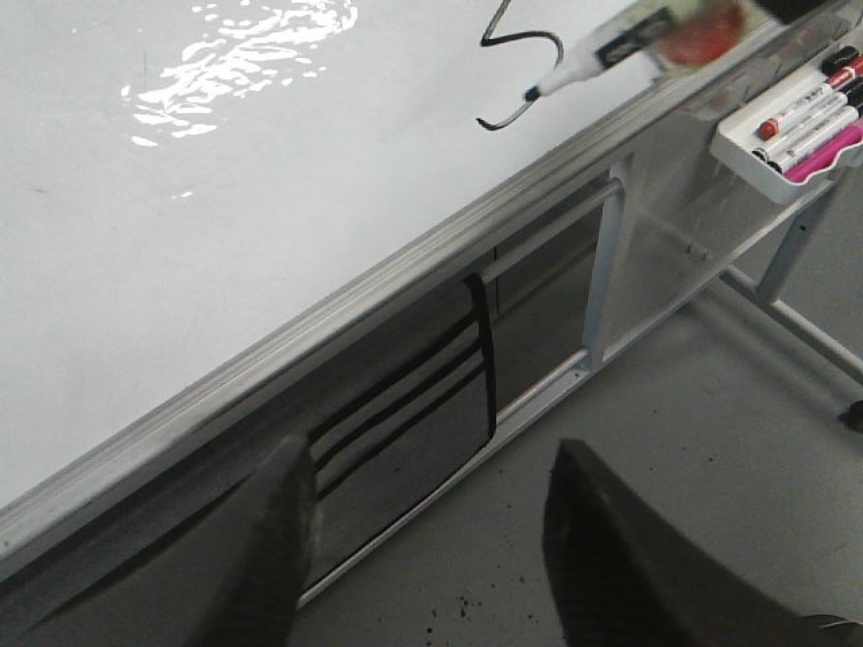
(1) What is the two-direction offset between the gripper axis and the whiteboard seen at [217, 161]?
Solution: 9.0 cm to the left / 2.5 cm up
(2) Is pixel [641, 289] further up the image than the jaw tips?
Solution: yes
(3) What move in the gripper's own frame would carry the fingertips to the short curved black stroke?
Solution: 3.1 cm to the right / 7.4 cm up / 25.9 cm forward
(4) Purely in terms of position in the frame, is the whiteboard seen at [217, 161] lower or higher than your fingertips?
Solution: higher
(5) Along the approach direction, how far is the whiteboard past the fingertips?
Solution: 19.7 cm
